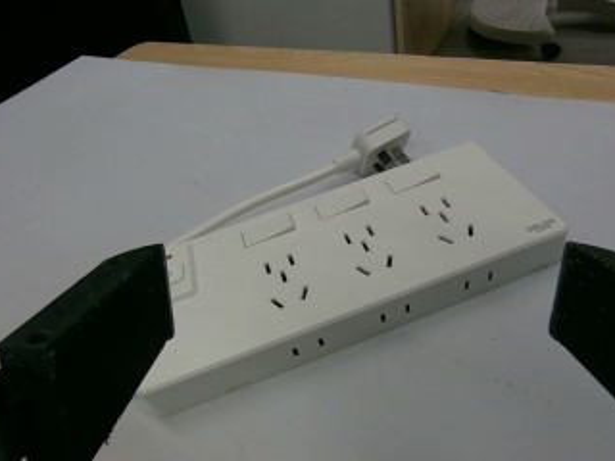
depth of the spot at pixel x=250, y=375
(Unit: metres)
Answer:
0.193 metres
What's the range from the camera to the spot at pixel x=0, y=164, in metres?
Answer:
0.415 metres
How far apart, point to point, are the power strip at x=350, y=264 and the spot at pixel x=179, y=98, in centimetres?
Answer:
31.9 centimetres
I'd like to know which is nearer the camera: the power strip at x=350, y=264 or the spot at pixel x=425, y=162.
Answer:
the power strip at x=350, y=264
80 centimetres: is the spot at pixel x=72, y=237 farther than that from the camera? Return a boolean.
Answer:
false
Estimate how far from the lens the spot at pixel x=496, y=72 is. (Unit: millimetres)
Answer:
384 millimetres
